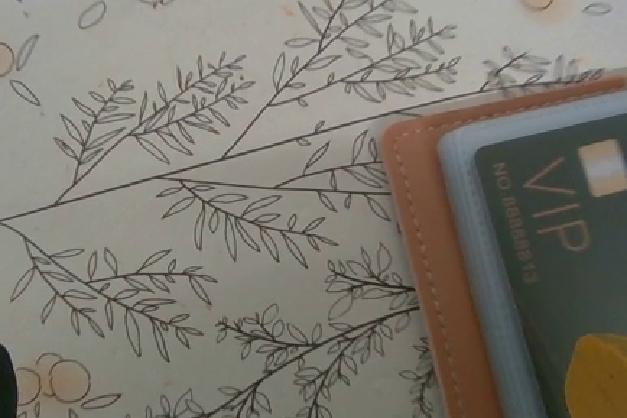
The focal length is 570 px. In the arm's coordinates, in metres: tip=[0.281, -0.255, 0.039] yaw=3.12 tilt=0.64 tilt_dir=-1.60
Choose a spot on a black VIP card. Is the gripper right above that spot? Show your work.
Black VIP card: pixel (619, 213)
Spot straight below the gripper: (289, 343)
Error right in the image ≈ 0.068 m
Error up in the image ≈ 0.026 m
Image right, in the arm's axes = (cos(yaw), sin(yaw)) = (cos(3.12), sin(3.12)) = (-1.000, 0.022)
Image up, in the arm's axes = (-sin(yaw), cos(yaw)) = (-0.022, -1.000)
Move = error right · image right + error up · image up = 0.068 · (-1.000, 0.022) + 0.026 · (-0.022, -1.000) = (-0.069, -0.025) m
New position = tip + move = (0.281, -0.255) + (-0.069, -0.025) = (0.212, -0.280) m
Distance to move = √((-0.069)² + (-0.025)²) = 0.073 m
Lined up (within 0.02 m)? 0.073 ≥ 0.02, so no
